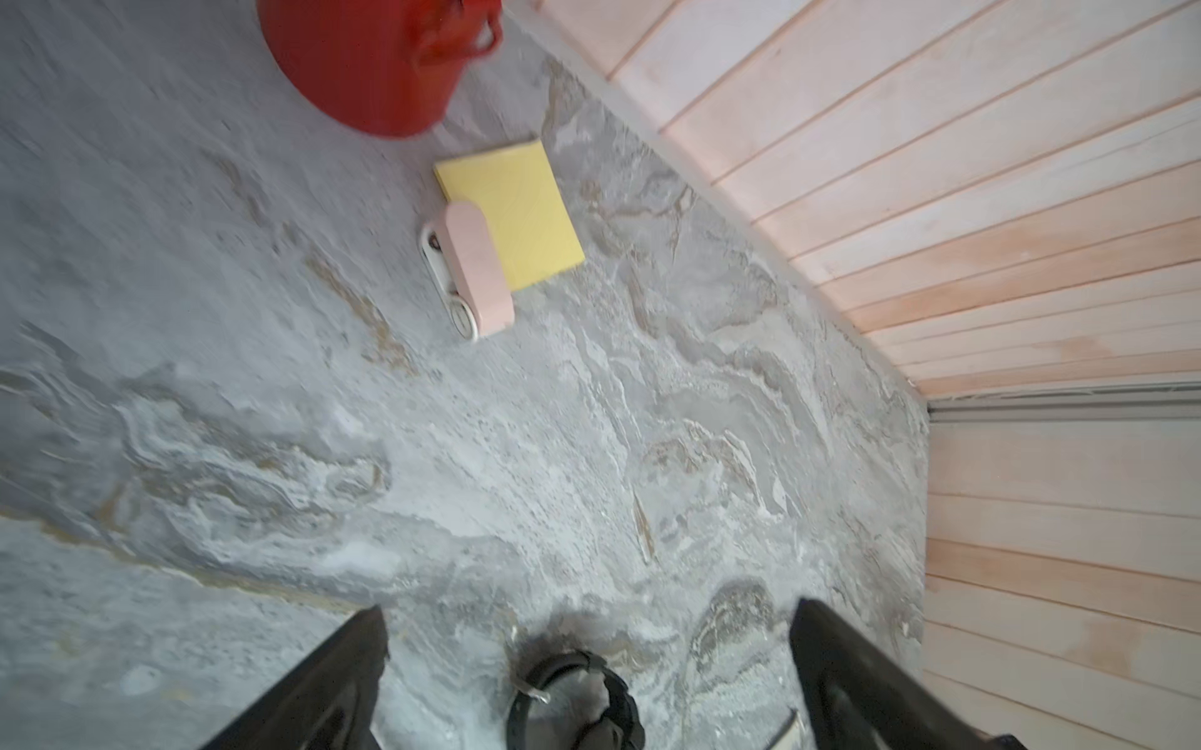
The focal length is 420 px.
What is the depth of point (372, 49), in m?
0.17
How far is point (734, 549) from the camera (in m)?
0.36
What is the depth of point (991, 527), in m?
0.63
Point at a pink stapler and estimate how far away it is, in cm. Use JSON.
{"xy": [456, 240], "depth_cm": 21.3}
